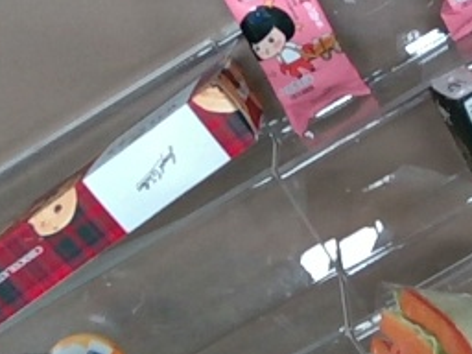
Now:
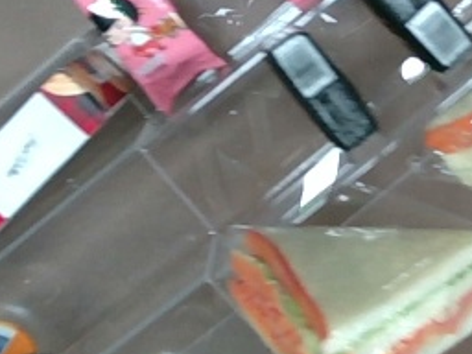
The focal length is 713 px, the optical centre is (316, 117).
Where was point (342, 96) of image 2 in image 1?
out of view
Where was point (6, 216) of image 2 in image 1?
[128, 230]
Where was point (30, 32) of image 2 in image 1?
[156, 25]
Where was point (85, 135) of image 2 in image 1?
[228, 157]
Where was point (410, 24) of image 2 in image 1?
out of view
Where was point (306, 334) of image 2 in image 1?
out of view
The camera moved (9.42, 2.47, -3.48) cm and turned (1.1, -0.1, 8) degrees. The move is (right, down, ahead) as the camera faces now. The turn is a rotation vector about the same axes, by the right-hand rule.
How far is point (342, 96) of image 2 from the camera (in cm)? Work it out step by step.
Same point in image 1: out of view, so can't triangulate
Depth by eye ≈ 39.2 cm
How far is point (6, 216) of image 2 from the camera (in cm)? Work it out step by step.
Same point in image 1: (128, 230)
Lens distortion: small
Corrected for the turn = (128, 230) rotated by (-1.1, 0.1, -8) degrees = (147, 269)
Parallax in x = 147 - 6 = 141 px
Pixels from centre = 147 - 316 = -169 px
Depth = (focal length * move right - pixels from centre * move ahead) / parallax = (713 * 9.42 - (-169) * (-3.48)) / 141 = (6716.46 - 588.12) / 141 = 6128.34 / 141 = 43.5 cm
